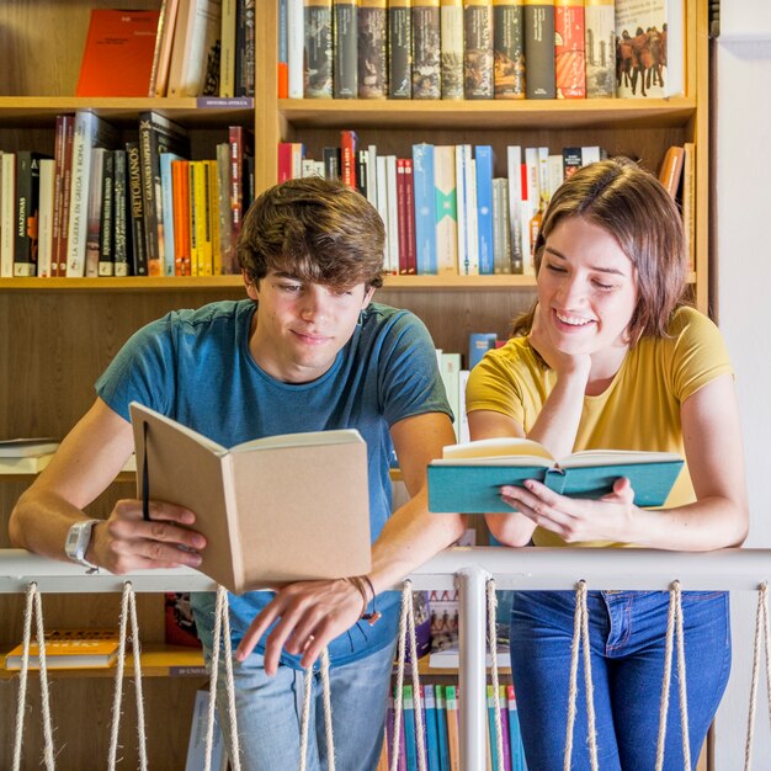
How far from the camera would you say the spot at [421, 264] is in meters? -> 3.08 m, roughly.
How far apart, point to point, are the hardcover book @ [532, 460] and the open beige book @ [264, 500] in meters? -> My estimate is 0.30 m.
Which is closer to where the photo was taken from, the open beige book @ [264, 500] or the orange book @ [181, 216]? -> The open beige book is the nearer one.
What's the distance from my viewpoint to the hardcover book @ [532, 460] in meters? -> I'd say 1.75 m.
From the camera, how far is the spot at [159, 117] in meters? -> Its depth is about 3.09 m.
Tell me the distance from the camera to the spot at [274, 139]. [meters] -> That's 3.03 m.
